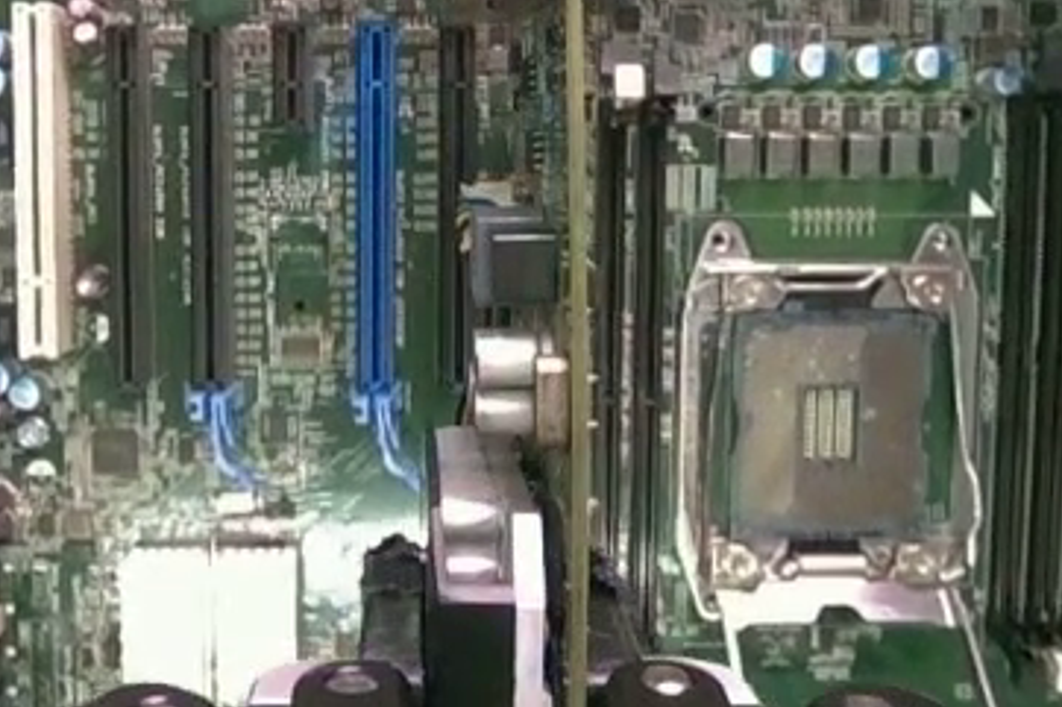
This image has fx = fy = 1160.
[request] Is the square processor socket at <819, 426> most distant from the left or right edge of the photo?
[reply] Left.
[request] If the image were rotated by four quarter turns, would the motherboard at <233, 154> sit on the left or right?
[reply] Left.
